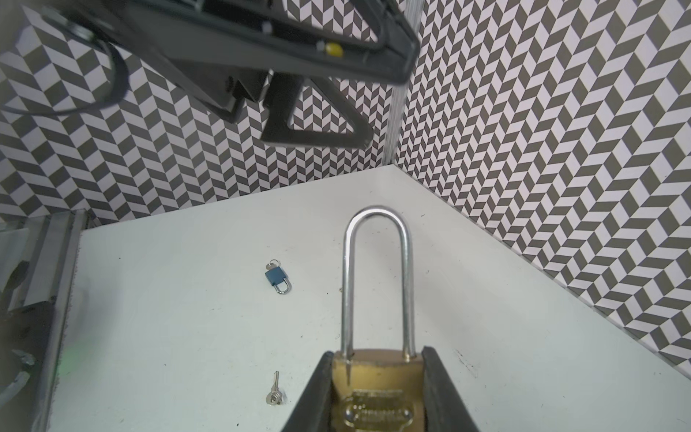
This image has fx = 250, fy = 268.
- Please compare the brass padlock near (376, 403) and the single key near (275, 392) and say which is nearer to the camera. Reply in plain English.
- From the camera's viewpoint, the closer of the brass padlock near (376, 403) and the single key near (275, 392) is the brass padlock.
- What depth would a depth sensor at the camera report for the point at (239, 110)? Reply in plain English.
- Seen from the camera, the point at (239, 110) lies at a depth of 14.7 cm.
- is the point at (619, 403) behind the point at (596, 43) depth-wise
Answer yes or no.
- No.
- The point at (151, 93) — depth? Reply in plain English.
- Along the camera's viewing axis, the point at (151, 93) is 47.3 cm out.
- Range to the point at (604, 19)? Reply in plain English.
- In camera coordinates, the point at (604, 19) has a depth of 34.4 cm.
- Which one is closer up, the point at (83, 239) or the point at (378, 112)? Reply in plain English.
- Of the point at (83, 239) and the point at (378, 112), the lower depth value goes to the point at (83, 239).
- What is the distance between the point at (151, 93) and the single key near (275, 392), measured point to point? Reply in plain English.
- A straight line from the point at (151, 93) to the single key near (275, 392) would be 50.0 cm long.
